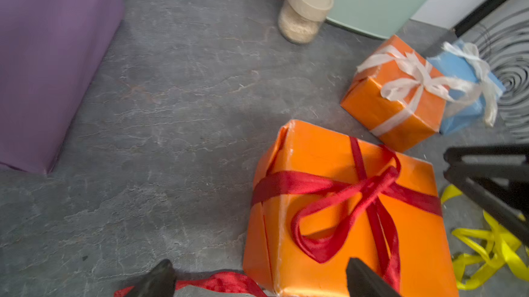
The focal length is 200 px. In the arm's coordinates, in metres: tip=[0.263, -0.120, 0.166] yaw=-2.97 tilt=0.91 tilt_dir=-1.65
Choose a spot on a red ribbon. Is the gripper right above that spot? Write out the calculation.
Red ribbon: at (222, 282)
Where the gripper would land: (217, 253)
Error right in the picture ≈ 0.006 m
Error up in the picture ≈ -0.026 m
Picture right, in the arm's axes = (cos(yaw), sin(yaw)) = (cos(-2.97), sin(-2.97)) = (-0.985, -0.171)
Picture up, in the arm's axes = (-sin(yaw), cos(yaw)) = (0.171, -0.985)
Move = error right × picture right + error up × picture up = 0.006 × (-0.985, -0.171) + (-0.026) × (0.171, -0.985) = (-0.010, 0.025) m
New position = tip + move = (0.263, -0.120) + (-0.010, 0.025) = (0.253, -0.095) m
Distance to move = √((-0.010)² + 0.025²) = 0.027 m
Lined up (within 0.02 m)? 0.027 ≥ 0.02, so no
